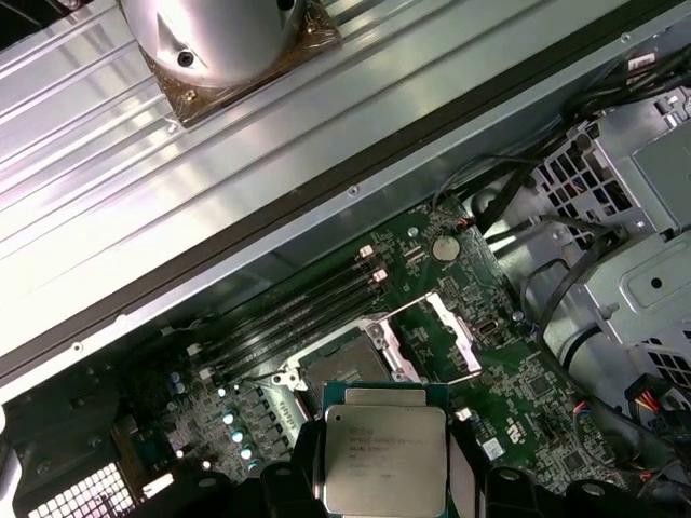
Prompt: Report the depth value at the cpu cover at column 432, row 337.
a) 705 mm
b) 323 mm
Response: b

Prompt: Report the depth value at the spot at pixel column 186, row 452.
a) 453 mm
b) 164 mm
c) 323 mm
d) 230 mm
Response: c

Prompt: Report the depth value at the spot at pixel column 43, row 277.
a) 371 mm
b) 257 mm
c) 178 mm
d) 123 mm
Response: a

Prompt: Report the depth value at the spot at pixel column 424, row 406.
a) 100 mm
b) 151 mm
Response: b

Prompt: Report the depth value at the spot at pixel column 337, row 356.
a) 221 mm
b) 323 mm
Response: b

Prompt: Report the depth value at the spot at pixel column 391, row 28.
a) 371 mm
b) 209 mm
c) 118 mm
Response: a

